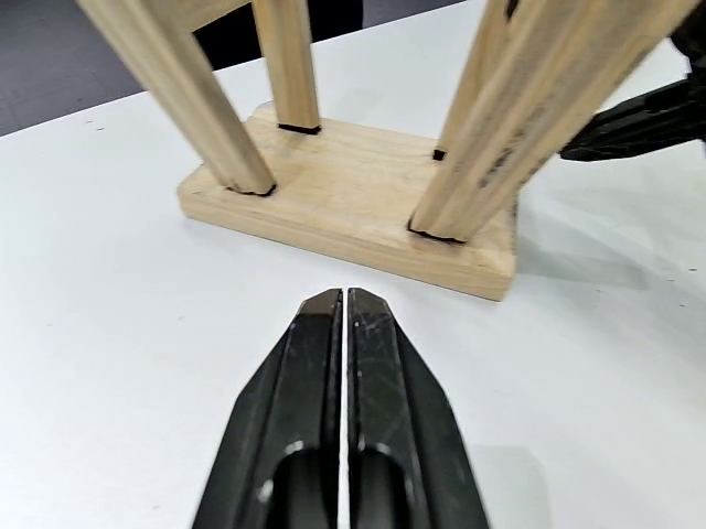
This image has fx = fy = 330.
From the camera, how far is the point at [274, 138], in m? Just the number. 0.266
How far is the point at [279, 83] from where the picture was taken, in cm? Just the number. 25.0
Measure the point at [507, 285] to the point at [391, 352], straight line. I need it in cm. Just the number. 15.1
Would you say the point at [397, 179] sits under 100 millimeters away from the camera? no
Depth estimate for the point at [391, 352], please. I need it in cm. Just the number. 6.5
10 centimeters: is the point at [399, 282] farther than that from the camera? yes
